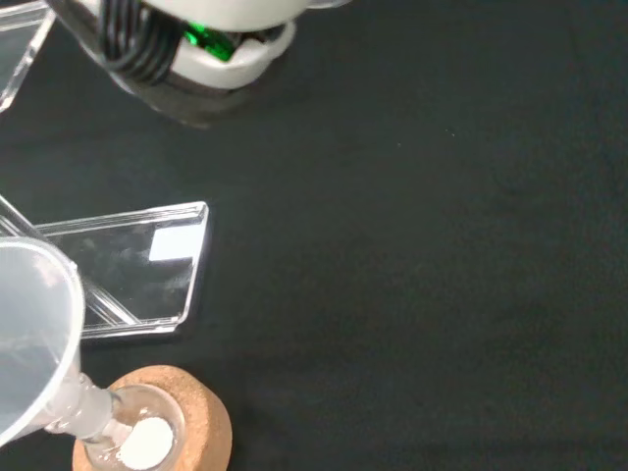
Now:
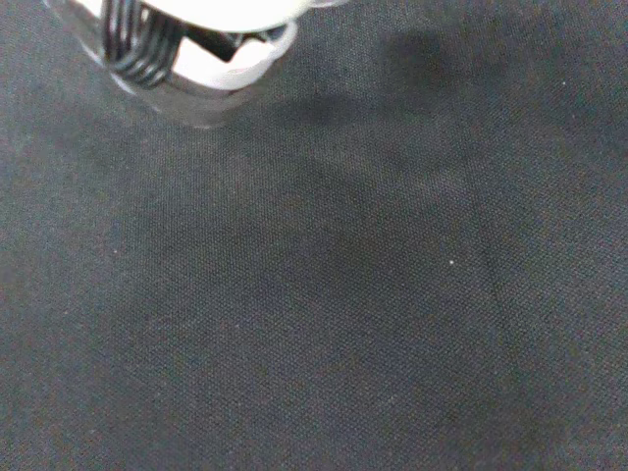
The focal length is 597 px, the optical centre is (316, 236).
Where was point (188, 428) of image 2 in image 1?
[524, 394]
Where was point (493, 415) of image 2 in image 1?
out of view
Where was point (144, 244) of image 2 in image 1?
[487, 310]
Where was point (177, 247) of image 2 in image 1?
[504, 312]
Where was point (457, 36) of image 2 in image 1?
out of view
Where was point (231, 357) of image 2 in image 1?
[540, 364]
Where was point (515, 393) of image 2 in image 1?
out of view
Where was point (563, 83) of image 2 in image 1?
out of view
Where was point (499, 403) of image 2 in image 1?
out of view
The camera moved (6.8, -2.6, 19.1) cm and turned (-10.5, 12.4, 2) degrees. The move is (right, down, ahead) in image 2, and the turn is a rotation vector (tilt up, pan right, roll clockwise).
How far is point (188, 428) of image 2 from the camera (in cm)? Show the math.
In image 1: (524, 394)
Lens distortion: small
Corrected for the turn = (524, 394) rotated by (10.5, -12.4, -2) degrees = (386, 271)
Shift in x = 386 − 188 = 198 px
Pixels from centre = 386 − 316 = 70 px
Depth = (focal length × move right − pixels from centre × move ahead) ÷ shift = (597 × 6.8 − 70 × 19.1) ÷ 198 = (4059.6 − 1337) ÷ 198 = 2722.6 ÷ 198 = 13.8 cm
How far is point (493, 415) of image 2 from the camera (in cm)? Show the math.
In image 1: out of view, so can't triangulate
Estimated depth ≈ 13.5 cm
